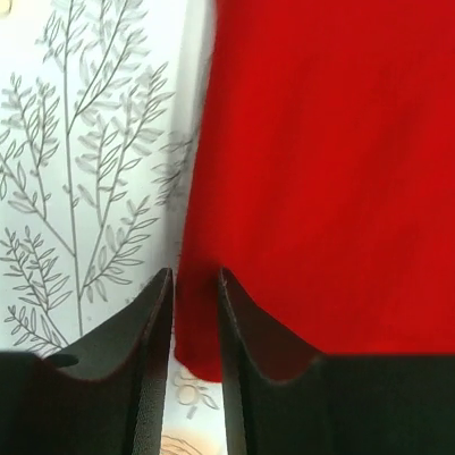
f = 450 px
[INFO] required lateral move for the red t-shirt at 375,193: right
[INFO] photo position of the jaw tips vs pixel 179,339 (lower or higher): higher
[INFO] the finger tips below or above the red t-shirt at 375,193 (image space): below
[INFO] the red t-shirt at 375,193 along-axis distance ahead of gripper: 1.0 in
